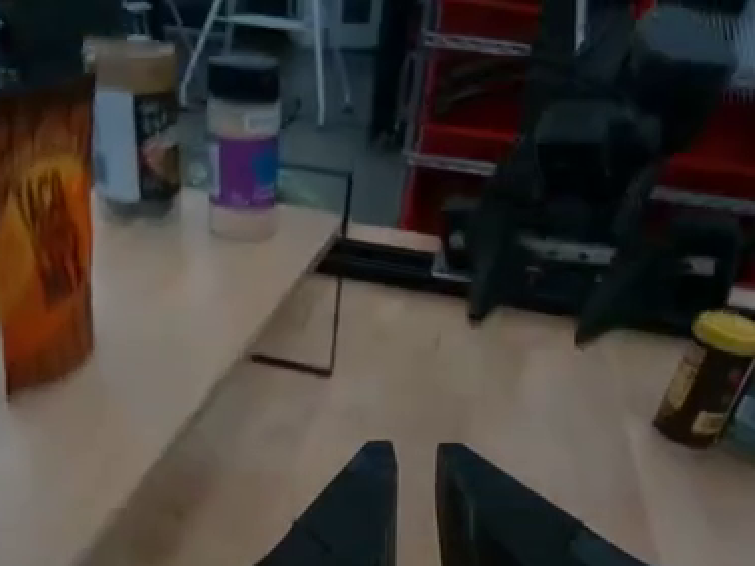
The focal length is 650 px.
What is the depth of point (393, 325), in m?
0.664
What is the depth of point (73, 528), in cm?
21.8
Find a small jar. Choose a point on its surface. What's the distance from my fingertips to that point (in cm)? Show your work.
Where the fingertips would meet: at (417, 475), depth ~ 11.0 cm
Small jar: at (242, 73), depth ~ 39.5 cm
Ahead = object depth - fingertip depth = 39.5 - 11.0 = 28.5 cm
Right of the fingertips ~ -7.9 cm
Down from the fingertips ~ -19.4 cm
Distance = sqrt(ahead**2 + right**2 + down**2) = sqrt(28.5**2 + (-7.9)**2 + (-19.4)**2) = 35.4 cm
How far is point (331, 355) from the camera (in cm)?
60.0
